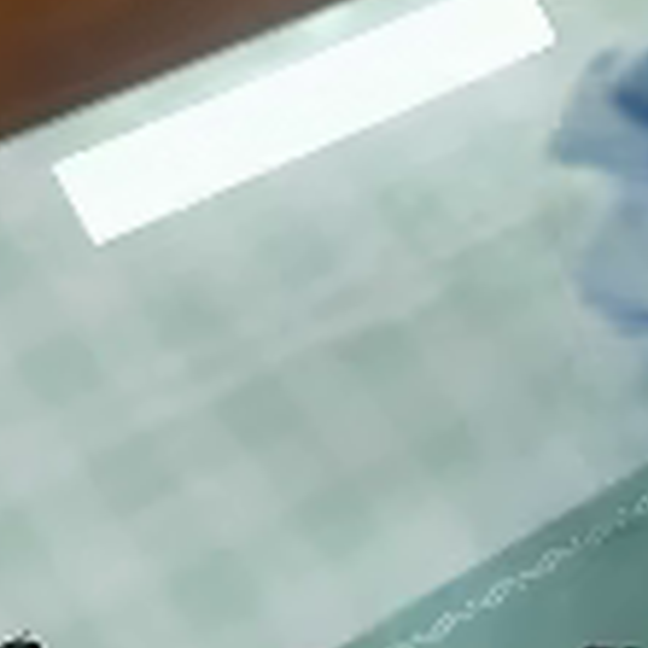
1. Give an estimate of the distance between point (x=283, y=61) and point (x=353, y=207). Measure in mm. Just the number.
121
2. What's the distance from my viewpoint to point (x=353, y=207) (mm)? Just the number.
845
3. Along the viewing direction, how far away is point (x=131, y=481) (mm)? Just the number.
725
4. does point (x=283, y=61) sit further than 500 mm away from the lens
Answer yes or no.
Yes.
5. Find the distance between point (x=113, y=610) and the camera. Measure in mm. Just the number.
684
